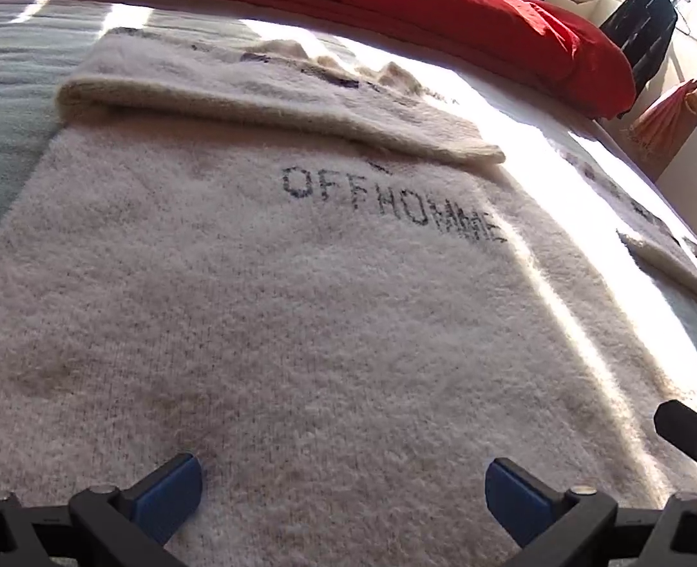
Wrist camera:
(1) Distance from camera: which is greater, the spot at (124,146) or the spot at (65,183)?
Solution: spot at (124,146)
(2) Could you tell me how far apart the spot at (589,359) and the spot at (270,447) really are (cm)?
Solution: 20.3
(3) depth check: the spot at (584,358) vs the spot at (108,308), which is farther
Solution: spot at (584,358)
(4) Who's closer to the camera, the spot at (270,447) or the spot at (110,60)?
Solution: spot at (270,447)
